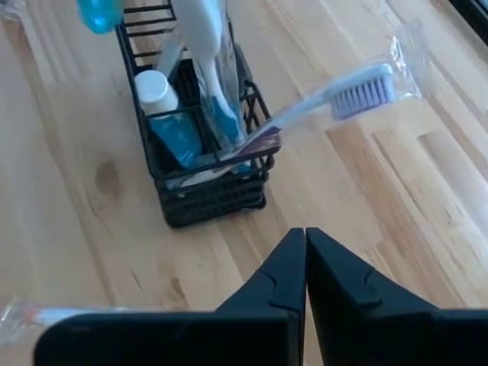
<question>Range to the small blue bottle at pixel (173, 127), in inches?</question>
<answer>9</answer>
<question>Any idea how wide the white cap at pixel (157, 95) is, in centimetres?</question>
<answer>2</answer>
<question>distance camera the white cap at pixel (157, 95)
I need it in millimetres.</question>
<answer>189</answer>
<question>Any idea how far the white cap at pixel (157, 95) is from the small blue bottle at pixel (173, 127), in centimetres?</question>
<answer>3</answer>
